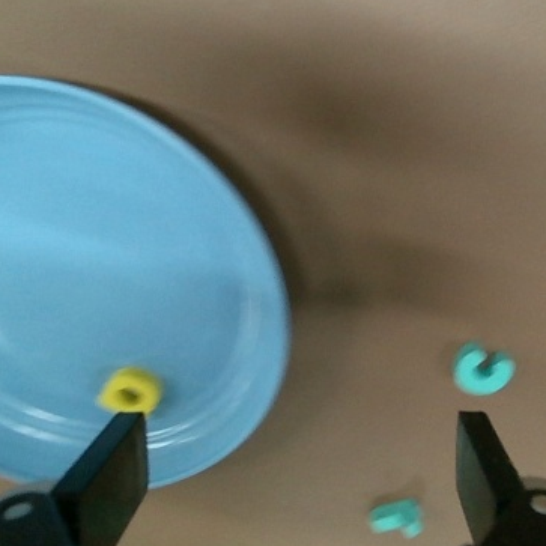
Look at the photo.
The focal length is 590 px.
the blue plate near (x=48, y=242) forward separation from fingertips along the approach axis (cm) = 9.3
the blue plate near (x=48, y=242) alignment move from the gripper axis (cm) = left 11.6, up 3.9
